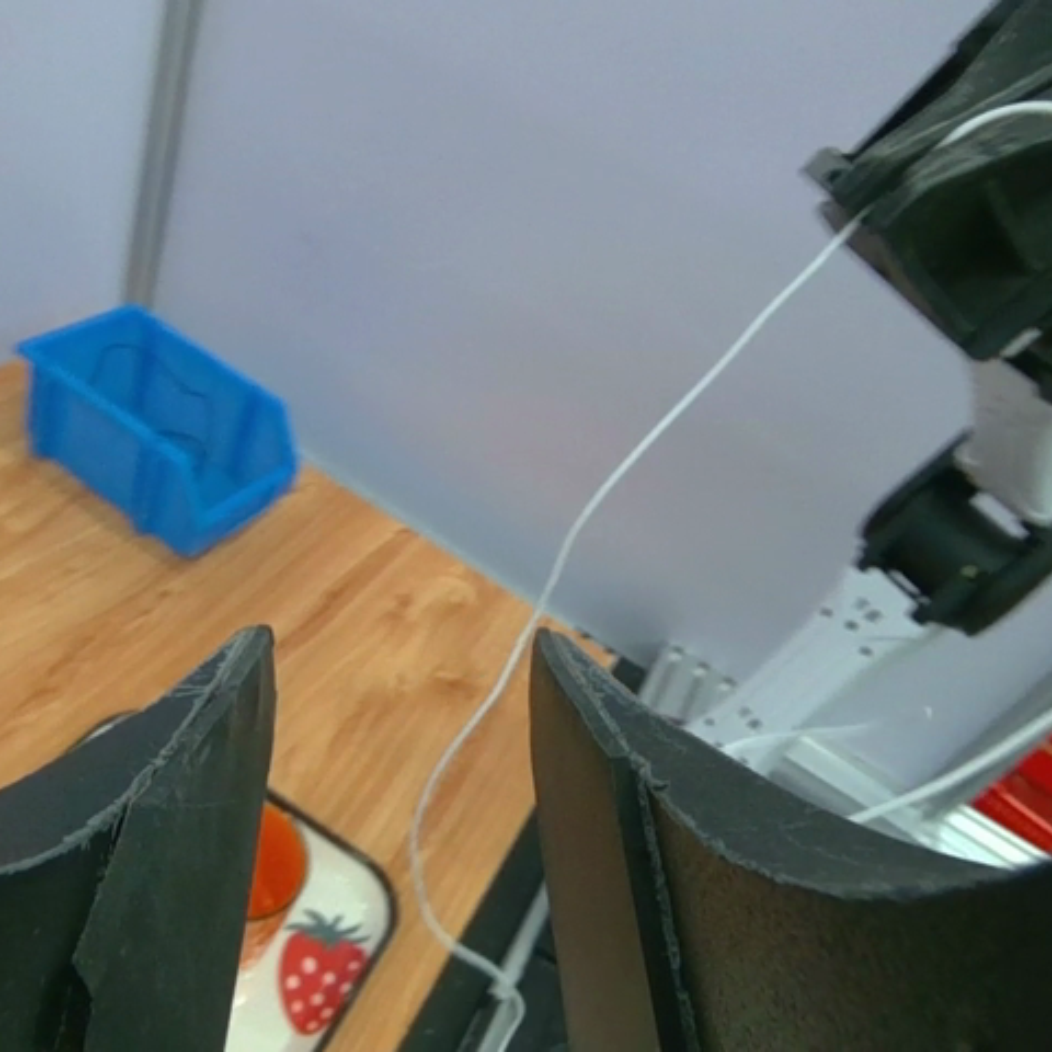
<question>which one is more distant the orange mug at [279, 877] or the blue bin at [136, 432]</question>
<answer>the blue bin</answer>
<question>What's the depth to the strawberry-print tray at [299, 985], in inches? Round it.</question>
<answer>25 in</answer>
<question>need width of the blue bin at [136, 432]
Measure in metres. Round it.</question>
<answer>0.18 m</answer>
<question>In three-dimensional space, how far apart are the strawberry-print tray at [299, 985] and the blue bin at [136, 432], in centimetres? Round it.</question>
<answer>47 cm</answer>
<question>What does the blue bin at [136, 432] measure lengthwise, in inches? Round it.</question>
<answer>11 in</answer>
